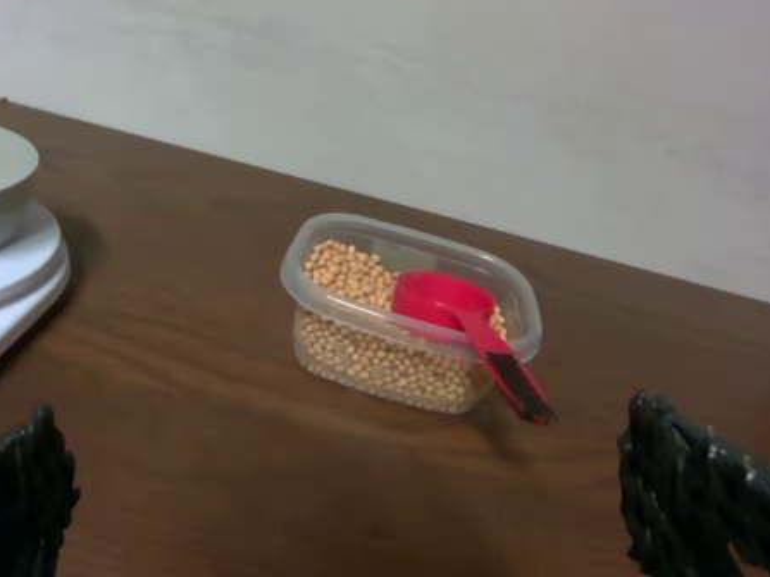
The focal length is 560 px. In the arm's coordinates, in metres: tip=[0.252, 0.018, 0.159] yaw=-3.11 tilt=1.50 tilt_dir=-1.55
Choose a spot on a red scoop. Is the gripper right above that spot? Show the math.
Red scoop: at (438, 298)
Where the gripper would land: below the image
Gap right in the image ≈ 0.082 m
Gap up in the image ≈ 0.231 m
Image right, in the arm's axes = (cos(yaw), sin(yaw)) = (cos(-3.11), sin(-3.11)) = (-1.000, -0.032)
Image up, in the arm's axes = (-sin(yaw), cos(yaw)) = (0.032, -1.000)
Move = gap right · image right + gap up · image up = 0.082 · (-1.000, -0.032) + 0.231 · (0.032, -1.000) = (-0.075, -0.234) m
Goal = tip + move = (0.252, 0.018) + (-0.075, -0.234) = (0.177, -0.216) m
Length of the move = √((-0.075)² + (-0.234)²) = 0.246 m
Lined up (within 0.02 m)? 0.246 ≥ 0.02, so no
